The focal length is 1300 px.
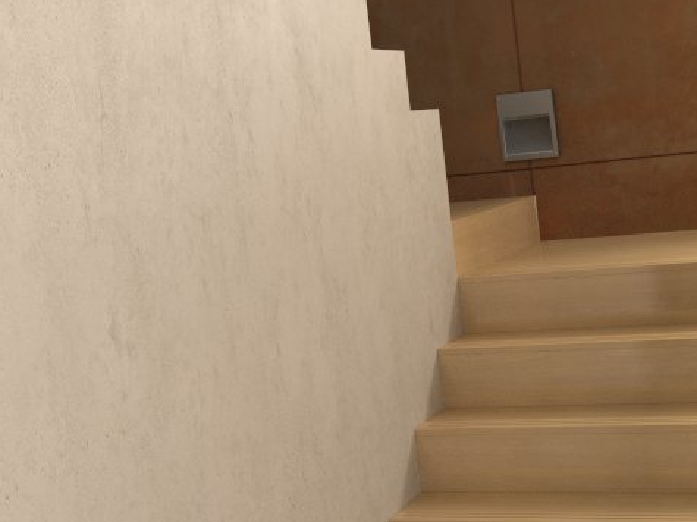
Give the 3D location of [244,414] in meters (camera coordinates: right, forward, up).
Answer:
(-0.22, 2.84, -0.33)

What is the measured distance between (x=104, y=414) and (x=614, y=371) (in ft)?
5.92

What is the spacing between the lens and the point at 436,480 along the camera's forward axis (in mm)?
3721

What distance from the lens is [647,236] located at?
4754mm

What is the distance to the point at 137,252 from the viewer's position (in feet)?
8.19

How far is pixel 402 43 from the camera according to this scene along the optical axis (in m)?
5.17

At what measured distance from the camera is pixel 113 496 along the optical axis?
2386 millimetres

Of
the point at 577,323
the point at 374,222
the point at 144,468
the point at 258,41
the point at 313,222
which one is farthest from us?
the point at 577,323

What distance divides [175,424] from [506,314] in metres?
1.74

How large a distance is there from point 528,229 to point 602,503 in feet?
5.45

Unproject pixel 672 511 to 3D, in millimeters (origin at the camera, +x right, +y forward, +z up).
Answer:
(811, 3306, -623)

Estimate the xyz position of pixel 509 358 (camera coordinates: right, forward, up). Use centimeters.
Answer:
(47, 385, -28)

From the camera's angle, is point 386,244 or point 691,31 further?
point 691,31

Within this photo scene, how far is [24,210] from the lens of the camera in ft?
7.20

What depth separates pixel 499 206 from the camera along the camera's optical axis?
4.63m

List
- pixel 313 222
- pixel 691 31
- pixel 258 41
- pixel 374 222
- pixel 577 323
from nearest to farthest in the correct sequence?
pixel 258 41 → pixel 313 222 → pixel 374 222 → pixel 577 323 → pixel 691 31

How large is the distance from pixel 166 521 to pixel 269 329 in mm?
575

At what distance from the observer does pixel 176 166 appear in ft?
8.67

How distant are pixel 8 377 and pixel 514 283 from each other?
87.3 inches

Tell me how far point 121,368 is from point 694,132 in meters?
2.97

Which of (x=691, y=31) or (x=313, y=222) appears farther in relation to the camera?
(x=691, y=31)

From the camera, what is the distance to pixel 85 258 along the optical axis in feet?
7.70
